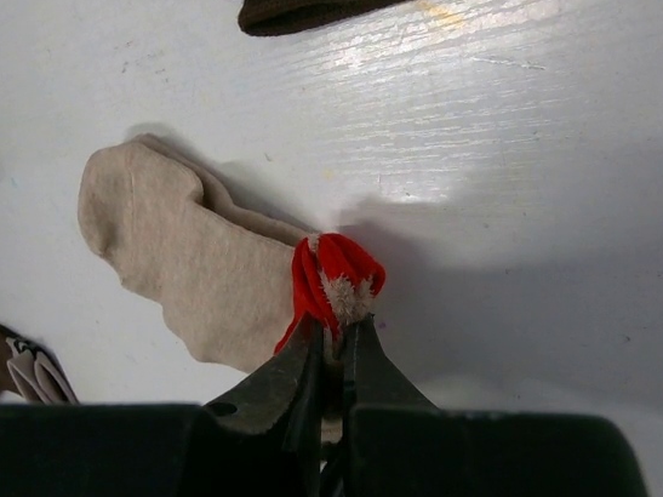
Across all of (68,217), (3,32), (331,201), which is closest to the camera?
(331,201)

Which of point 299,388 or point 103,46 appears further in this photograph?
point 103,46

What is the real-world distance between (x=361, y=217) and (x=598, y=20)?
0.08 metres

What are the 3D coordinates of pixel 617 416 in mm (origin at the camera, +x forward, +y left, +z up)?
(124, -79, -46)

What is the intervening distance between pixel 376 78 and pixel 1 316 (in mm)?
416

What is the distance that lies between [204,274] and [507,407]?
0.378 feet

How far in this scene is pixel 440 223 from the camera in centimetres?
13.3

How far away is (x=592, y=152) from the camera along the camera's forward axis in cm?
10.4

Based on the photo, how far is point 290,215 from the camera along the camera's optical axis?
0.541ft

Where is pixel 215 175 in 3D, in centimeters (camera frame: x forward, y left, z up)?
(17.9, 4.3, 2.7)

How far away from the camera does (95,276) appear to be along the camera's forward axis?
27.4cm

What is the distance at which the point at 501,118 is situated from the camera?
0.11 meters

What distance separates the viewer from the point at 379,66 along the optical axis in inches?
4.91

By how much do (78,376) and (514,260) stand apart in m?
0.35

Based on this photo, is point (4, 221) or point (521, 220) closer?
point (521, 220)

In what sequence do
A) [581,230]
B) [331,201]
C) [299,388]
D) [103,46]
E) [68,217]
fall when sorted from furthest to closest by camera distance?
[68,217], [103,46], [331,201], [581,230], [299,388]

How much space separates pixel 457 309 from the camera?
0.463 ft

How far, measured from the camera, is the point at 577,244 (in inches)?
4.45

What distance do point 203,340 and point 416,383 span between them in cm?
8.7

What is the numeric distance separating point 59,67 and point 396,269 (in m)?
0.17

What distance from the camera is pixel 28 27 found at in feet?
0.69

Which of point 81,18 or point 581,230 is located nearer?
point 581,230

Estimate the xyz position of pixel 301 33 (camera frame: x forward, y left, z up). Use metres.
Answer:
(0.134, 0.008, 0.060)
